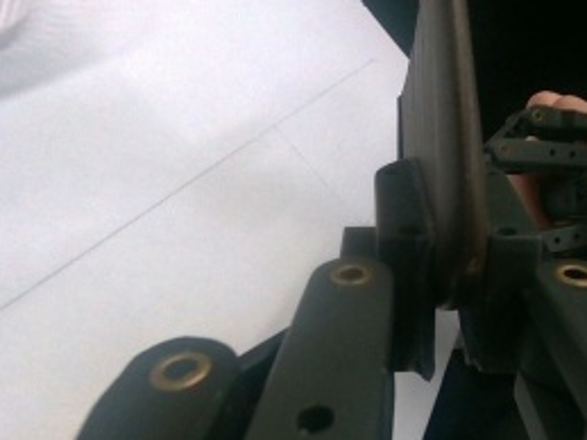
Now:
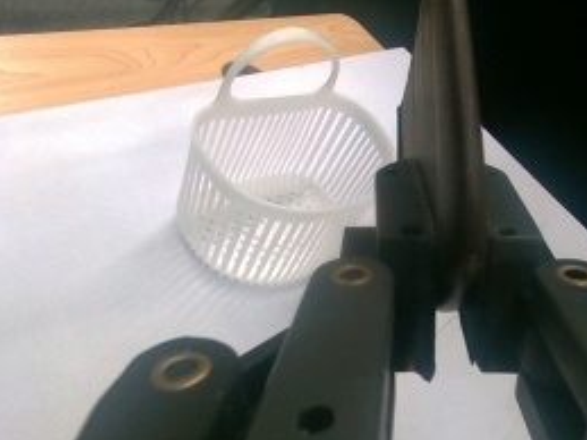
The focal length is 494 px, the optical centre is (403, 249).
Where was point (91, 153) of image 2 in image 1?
out of view
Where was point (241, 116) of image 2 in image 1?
out of view
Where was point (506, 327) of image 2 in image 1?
on the gripper
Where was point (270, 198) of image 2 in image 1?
out of view
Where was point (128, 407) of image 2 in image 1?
on the gripper
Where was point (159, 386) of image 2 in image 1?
on the gripper
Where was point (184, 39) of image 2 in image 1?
out of view
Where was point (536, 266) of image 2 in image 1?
on the gripper
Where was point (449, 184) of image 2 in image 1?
on the gripper
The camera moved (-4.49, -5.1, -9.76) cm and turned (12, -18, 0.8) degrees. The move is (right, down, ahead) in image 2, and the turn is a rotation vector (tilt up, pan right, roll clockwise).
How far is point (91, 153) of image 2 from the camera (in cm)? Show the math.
Match in image 1: out of view, so can't triangulate
Estimated depth: about 33.8 cm
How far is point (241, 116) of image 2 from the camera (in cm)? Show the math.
Match in image 1: out of view, so can't triangulate
Estimated depth: about 30.9 cm
